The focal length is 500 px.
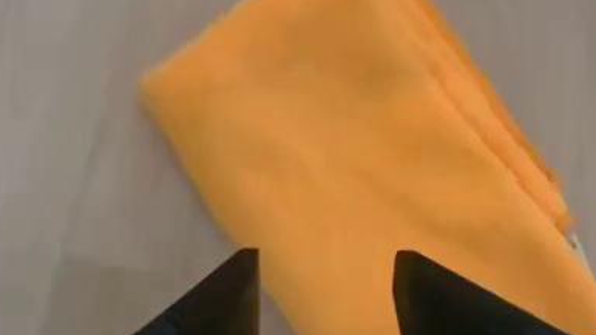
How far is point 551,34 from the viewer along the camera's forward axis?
0.221m

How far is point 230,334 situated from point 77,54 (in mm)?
146

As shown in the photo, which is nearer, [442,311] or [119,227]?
[442,311]

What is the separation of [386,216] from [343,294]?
0.096 ft

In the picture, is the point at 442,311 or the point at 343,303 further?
the point at 343,303

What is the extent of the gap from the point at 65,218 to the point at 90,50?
63mm

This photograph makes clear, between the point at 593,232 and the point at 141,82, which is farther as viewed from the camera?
the point at 593,232

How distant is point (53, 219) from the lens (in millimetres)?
172

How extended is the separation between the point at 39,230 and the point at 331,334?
0.352 ft

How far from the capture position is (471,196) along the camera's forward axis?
167mm

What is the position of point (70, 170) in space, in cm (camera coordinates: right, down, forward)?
(-8.2, 0.1, 17.6)

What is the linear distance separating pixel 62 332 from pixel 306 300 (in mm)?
85

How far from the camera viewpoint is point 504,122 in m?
0.183

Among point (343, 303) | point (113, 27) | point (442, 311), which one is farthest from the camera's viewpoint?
point (113, 27)

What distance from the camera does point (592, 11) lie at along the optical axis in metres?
0.227

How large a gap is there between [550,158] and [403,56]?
85 mm

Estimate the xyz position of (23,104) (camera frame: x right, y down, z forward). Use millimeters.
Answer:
(-100, -23, 178)

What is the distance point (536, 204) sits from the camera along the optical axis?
16.9cm

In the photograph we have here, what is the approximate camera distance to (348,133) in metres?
0.171

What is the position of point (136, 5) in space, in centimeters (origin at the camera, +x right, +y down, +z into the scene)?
(-6.2, -6.2, 19.3)

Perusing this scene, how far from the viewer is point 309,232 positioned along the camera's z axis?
0.166 meters

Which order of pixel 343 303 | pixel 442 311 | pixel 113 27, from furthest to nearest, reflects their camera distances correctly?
pixel 113 27 → pixel 343 303 → pixel 442 311

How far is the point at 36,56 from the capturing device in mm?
183
